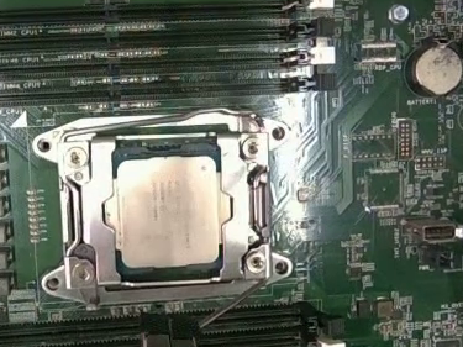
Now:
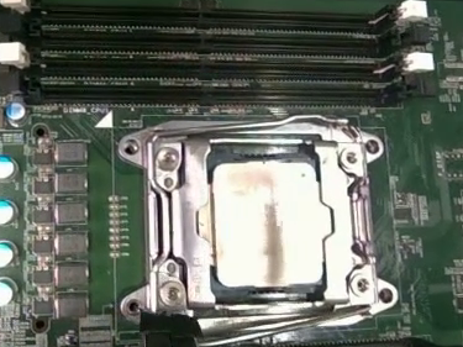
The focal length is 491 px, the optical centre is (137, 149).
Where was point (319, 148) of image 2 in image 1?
[221, 141]
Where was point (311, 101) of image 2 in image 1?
[220, 91]
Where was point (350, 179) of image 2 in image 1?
[249, 168]
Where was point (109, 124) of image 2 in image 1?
[23, 123]
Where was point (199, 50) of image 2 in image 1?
[106, 48]
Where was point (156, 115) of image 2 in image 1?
[67, 112]
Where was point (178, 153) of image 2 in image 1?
[85, 152]
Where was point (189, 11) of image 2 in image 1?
[95, 10]
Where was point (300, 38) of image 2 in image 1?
[209, 29]
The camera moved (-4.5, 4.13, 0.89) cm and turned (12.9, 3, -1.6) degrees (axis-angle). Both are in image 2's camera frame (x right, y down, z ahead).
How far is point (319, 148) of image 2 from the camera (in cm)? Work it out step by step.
Same point in image 1: (221, 141)
Lens distortion: small
Corrected for the turn = (221, 141) rotated by (-12.9, -3, 1.6) degrees = (195, 255)
Parallax in x = 195 - 319 = -124 px
Pixels from centre = 195 - 137 = 58 px
Depth = (focal length · move right - pixels from centre · move ahead) / parallax = (491 · (-4.5) - 58 · 0.89) / (-124) = (-2209.5 - 51.62) / (-124) = -2261.12 / (-124) = 18.2 cm
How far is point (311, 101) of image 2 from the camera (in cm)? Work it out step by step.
Same point in image 1: (220, 91)
Lens distortion: small
Corrected for the turn = (220, 91) rotated by (-12.9, -3, 1.6) degrees = (194, 204)
Parallax in x = 194 - 311 = -117 px
Pixels from centre = 194 - 137 = 57 px
Depth = (focal length · move right - pixels from centre · move ahead) / parallax = (491 · (-4.5) - 57 · 0.89) / (-117) = (-2209.5 - 50.73) / (-117) = -2260.23 / (-117) = 19.3 cm
